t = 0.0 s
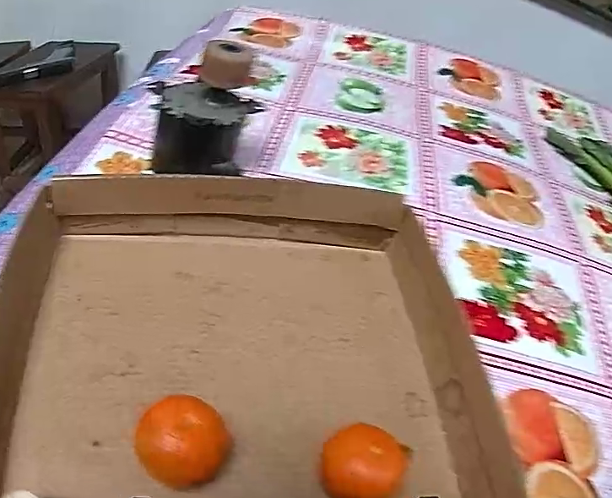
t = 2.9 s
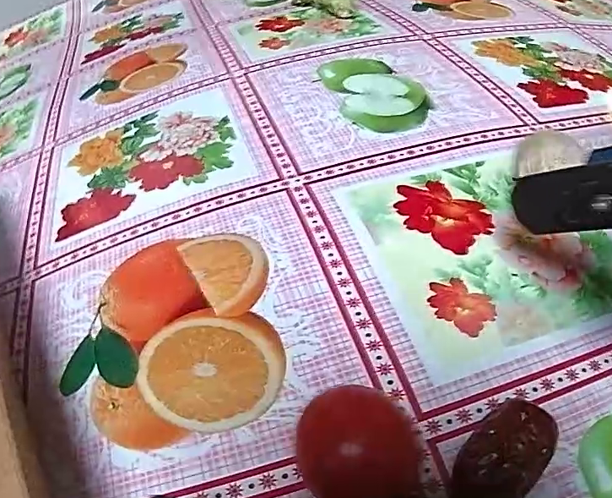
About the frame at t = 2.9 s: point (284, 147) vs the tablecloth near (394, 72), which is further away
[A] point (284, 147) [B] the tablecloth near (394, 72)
[B] the tablecloth near (394, 72)

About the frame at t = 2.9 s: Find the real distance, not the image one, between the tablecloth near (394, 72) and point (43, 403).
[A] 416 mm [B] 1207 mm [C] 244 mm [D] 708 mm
[C] 244 mm

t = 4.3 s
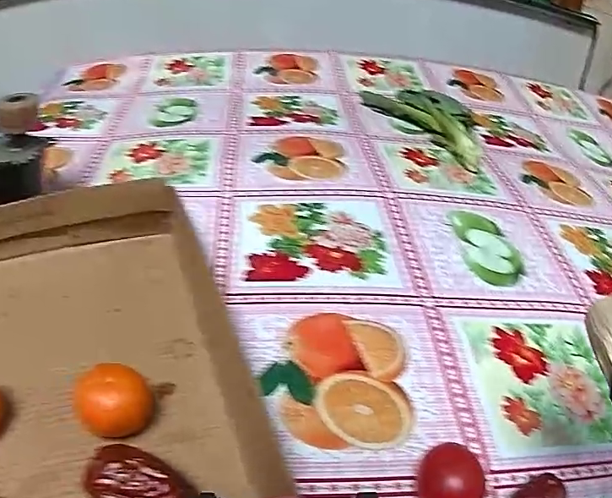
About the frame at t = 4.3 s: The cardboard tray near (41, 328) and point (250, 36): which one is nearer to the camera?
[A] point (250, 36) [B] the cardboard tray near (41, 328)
[B] the cardboard tray near (41, 328)

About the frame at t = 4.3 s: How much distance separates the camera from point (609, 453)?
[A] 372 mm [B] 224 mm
[B] 224 mm

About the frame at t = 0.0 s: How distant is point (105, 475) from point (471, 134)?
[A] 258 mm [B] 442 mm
[B] 442 mm

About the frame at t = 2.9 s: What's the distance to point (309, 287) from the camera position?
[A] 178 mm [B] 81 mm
[A] 178 mm

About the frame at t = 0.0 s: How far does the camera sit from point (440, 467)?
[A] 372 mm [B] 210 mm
[B] 210 mm

